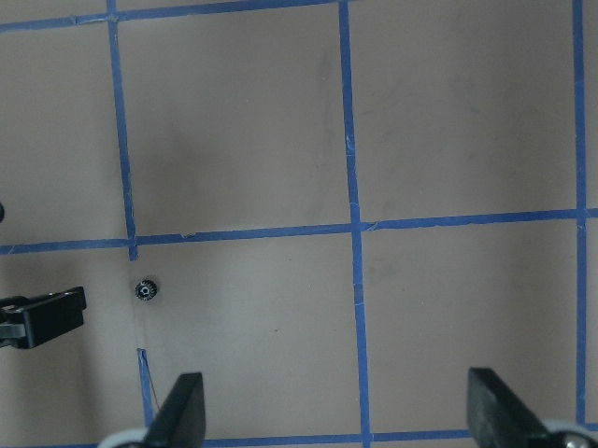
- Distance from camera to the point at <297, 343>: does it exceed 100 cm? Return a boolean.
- false
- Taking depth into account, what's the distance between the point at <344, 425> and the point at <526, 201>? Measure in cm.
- approx. 31.6 cm
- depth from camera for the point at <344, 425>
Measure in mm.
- approx. 490 mm
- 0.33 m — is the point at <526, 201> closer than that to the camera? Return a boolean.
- false
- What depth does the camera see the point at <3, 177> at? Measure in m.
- approx. 0.477 m
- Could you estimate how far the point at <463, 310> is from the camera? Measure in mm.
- approx. 472 mm
